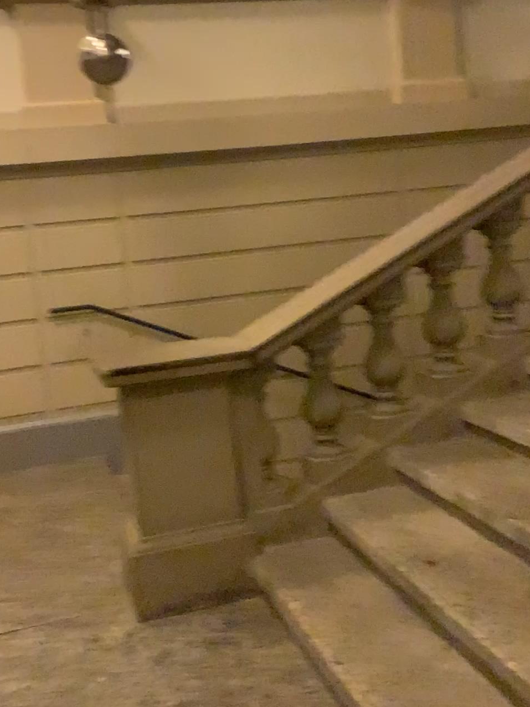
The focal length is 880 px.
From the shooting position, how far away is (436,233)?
369cm

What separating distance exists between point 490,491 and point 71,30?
2.21m

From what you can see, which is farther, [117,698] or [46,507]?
[46,507]

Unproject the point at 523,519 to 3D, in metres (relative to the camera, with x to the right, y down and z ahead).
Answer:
(0.82, 0.52, 2.84)

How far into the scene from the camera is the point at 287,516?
363cm

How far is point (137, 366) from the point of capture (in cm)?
335

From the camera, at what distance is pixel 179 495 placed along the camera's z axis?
3.46 meters

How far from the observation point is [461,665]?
252 cm

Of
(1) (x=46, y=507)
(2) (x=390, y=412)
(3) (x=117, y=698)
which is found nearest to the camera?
(3) (x=117, y=698)

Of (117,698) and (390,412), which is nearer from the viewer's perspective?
(117,698)

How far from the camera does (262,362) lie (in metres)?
3.52

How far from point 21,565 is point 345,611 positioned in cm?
170

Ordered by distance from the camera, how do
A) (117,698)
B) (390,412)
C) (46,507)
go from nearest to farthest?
(117,698), (390,412), (46,507)

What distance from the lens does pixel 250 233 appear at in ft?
12.1

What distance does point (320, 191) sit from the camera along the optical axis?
3.68 metres

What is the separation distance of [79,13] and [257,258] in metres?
1.20

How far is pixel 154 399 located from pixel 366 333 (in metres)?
0.94

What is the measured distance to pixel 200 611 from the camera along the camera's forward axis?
3365 millimetres

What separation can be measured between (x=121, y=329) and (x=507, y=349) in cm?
167

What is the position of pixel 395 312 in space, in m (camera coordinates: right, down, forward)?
(0.55, -0.17, 3.72)

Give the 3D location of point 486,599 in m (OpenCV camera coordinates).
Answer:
(0.64, 0.71, 2.62)

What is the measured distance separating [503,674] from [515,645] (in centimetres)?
11
